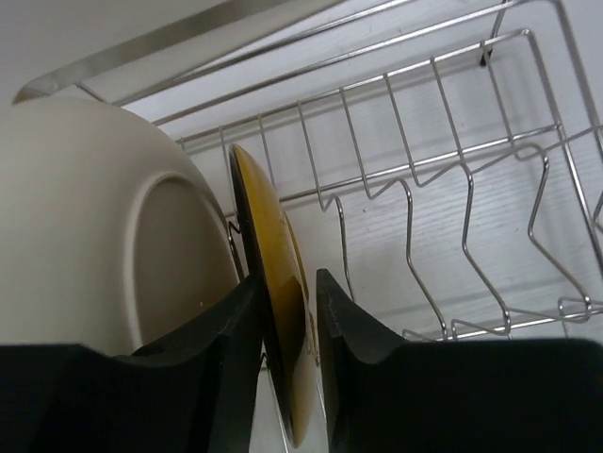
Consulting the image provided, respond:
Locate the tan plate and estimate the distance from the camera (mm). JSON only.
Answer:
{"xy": [86, 237], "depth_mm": 92}

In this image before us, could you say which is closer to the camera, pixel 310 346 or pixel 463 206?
pixel 310 346

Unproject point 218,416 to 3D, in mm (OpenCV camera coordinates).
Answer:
(-16, 36, 71)

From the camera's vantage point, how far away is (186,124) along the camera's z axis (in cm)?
29.1

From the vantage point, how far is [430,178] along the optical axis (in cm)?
25.1

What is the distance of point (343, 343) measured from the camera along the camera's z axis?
0.246 ft

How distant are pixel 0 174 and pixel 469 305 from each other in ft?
0.807

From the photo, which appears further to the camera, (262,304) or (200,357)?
(262,304)

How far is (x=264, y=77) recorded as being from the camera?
280 mm

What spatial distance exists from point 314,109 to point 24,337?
233 mm

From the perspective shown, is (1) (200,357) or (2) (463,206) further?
(2) (463,206)

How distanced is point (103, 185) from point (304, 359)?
0.292 ft

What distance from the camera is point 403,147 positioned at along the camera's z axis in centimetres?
25.6

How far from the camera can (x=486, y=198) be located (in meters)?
0.244

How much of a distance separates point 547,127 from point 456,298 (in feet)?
0.410

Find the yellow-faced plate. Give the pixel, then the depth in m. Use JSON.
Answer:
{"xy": [278, 341], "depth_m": 0.122}

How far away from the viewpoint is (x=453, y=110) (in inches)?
9.87

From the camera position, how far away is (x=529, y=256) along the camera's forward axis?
0.237 m

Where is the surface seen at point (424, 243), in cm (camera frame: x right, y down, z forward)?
(8.1, 1.0, 25.0)
